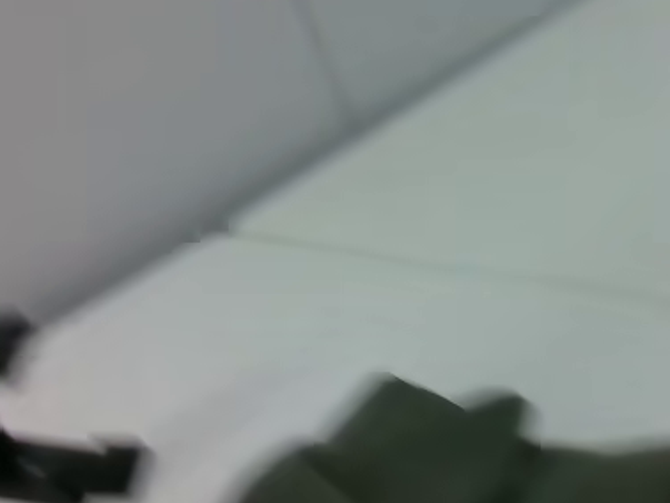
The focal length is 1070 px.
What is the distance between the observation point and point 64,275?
0.927m

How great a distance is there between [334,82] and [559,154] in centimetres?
32.4

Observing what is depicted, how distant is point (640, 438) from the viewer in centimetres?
45.2

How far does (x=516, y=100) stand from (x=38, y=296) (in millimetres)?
438

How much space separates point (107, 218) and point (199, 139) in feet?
0.356

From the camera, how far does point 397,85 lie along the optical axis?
1089 mm

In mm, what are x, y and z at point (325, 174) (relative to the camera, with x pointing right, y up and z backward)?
(-9, 69, -957)

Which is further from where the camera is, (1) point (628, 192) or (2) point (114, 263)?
(2) point (114, 263)

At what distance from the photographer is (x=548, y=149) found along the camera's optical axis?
80.1 cm

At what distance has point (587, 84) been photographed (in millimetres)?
903

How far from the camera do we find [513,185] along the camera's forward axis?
76.8 centimetres

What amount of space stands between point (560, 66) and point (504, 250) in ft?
1.207

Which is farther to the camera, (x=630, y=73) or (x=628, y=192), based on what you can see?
(x=630, y=73)

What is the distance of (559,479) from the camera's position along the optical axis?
1.404 ft

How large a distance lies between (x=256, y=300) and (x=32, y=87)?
0.282 m

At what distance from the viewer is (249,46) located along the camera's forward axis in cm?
98.9

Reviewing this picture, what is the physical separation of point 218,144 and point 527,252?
16.13 inches

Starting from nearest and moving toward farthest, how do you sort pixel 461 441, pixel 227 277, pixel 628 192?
pixel 461 441, pixel 628 192, pixel 227 277

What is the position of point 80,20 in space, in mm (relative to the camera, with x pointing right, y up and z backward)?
(-207, 190, -902)

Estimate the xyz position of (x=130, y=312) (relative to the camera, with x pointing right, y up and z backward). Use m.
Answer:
(-0.152, -0.045, -0.827)

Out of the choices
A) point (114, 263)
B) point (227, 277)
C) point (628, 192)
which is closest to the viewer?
point (628, 192)

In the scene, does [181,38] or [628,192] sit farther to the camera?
[181,38]

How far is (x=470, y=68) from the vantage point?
1.108 metres
